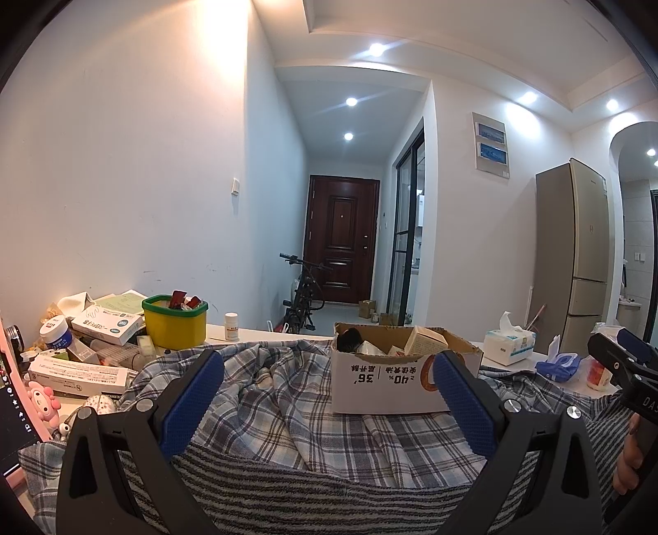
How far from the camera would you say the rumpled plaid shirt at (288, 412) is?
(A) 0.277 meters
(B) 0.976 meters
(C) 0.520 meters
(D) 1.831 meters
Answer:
A
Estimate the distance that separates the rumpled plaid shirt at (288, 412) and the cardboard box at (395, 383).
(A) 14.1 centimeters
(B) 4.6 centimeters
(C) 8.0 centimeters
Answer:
A
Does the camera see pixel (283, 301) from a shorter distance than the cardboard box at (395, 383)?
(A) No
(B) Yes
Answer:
A
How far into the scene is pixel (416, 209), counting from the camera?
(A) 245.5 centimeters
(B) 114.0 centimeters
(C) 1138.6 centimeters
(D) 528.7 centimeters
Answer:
A
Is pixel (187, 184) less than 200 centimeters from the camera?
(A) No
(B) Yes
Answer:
B
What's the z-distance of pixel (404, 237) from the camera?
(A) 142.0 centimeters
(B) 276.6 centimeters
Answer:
B
